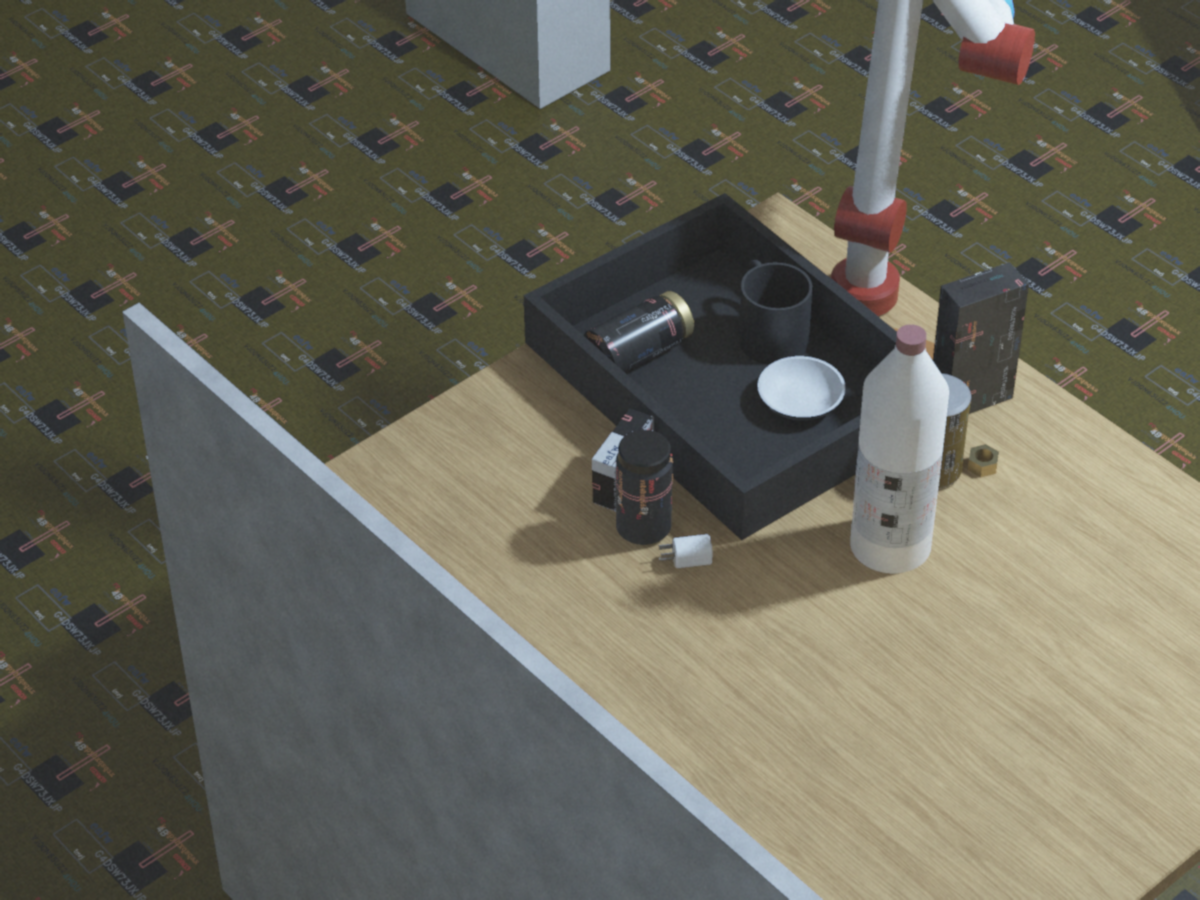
**Question:** Length of the straight line joining the bowl seen at x=801, y=388 and the box seen at x=982, y=332?
**Answer:** About 0.8 ft.

**Question:** distance camera the bowl seen at x=801, y=388
**Answer:** About 10.4 ft.

**Question:** Distance, the charger seen at x=688, y=551 to the surface at x=91, y=20?
**Answer:** About 7.1 ft.

**Question:** how far apart the surface at x=1016, y=833 and the mug seen at x=774, y=312
**Answer:** About 2.3 ft.

